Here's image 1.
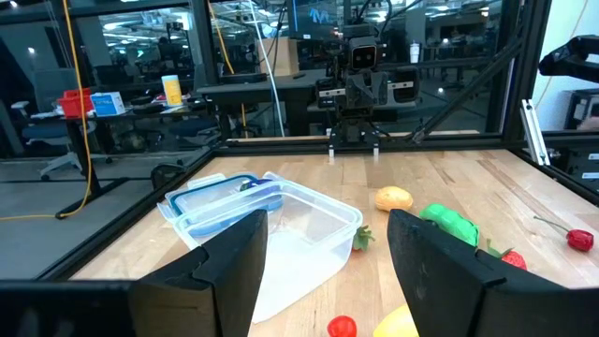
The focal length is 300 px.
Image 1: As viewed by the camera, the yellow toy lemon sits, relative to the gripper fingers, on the right.
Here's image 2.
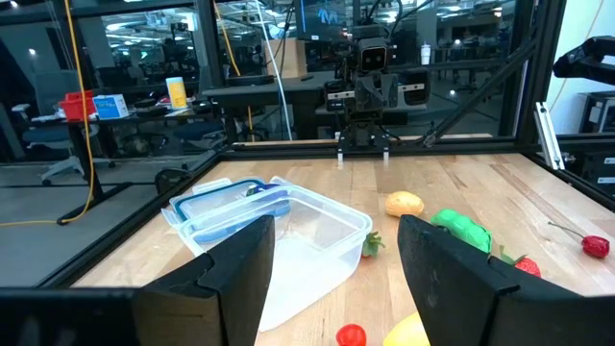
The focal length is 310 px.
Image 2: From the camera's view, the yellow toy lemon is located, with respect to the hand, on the right.
